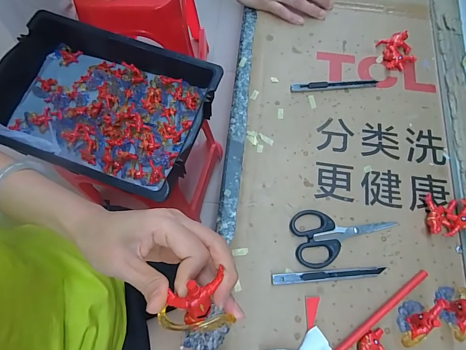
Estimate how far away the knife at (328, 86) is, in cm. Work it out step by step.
Edges: (290, 88), (378, 82)
True span parallel to the image plane ≈ 12.4 cm
Apparent span = sqrt((378 - 290)^2 + (88 - 82)^2) = 88 px
Focal length ≈ 290 px
Distance from the camera = focal length * true span / apparent span = 290 * 12.4 / 88 = 40.9 cm
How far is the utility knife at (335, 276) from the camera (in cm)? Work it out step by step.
Edges: (271, 280), (384, 270)
True span parallel to the image plane ≈ 13.0 cm
Apparent span = sqrt((384 - 271)^2 + (280 - 270)^2) = 113 px
Distance from the camera = focal length * true span / apparent span = 290 * 13.0 / 113 = 33.4 cm
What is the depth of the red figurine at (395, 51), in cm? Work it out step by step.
Edges: (389, 37), (402, 70)
True span parallel to the image plane ≈ 5.2 cm
Apparent span = sqrt((402 - 389)^2 + (70 - 37)^2) = 35 px
Distance from the camera = focal length * true span / apparent span = 290 * 5.2 / 35 = 43.1 cm
